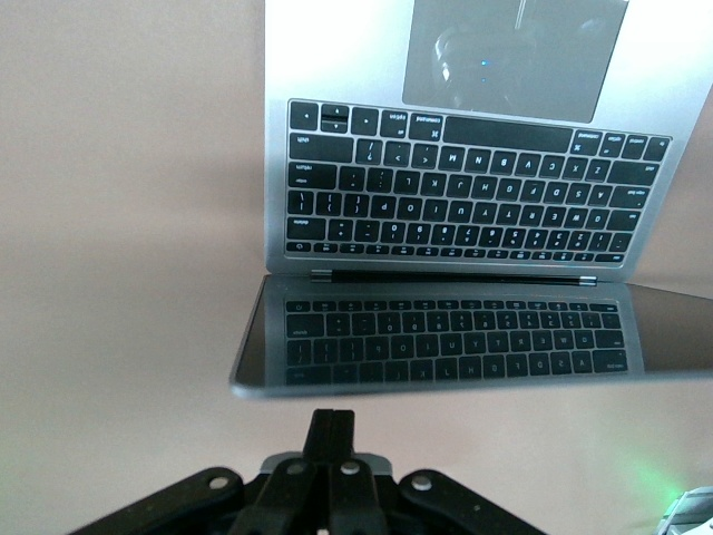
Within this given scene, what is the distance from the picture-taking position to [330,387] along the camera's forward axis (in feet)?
0.753

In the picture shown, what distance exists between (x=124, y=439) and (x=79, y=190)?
214 mm

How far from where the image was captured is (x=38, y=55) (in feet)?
0.767

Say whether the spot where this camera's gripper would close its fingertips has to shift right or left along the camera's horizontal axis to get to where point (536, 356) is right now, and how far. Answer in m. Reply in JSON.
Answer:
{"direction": "right", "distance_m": 0.123}

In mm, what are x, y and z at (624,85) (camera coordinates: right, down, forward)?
(177, -126, 287)

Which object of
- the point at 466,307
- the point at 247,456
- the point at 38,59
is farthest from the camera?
the point at 247,456

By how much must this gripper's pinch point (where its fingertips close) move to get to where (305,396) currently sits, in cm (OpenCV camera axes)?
(-1.8, 0.3, 6.3)

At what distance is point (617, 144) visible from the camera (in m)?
0.305

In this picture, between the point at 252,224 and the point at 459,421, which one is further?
the point at 459,421

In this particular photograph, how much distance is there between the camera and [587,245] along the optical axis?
33.8 centimetres

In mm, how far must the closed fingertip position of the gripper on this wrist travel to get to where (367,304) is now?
141

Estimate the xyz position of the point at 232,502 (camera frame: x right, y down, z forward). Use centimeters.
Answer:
(-3.2, 5.7, 10.6)

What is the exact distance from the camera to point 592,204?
322mm

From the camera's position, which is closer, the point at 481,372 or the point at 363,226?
the point at 481,372

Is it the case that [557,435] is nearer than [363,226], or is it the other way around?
[363,226]

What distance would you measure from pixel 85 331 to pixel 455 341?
262 mm

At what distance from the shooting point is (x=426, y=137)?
0.281 metres

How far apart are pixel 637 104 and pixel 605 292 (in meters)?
0.143

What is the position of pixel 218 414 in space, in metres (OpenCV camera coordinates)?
(-0.118, 0.119, 0.361)

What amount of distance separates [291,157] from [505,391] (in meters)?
0.287

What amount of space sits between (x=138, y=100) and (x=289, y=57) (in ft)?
0.301

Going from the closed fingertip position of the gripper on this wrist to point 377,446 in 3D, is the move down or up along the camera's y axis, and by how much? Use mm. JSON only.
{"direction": "down", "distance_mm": 102}

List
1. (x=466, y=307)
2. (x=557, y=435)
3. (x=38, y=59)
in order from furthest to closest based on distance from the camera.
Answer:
(x=557, y=435), (x=466, y=307), (x=38, y=59)

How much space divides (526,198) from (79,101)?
0.962 ft

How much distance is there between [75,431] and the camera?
348 millimetres

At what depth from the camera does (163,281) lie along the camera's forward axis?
0.992 ft

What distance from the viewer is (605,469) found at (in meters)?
0.481
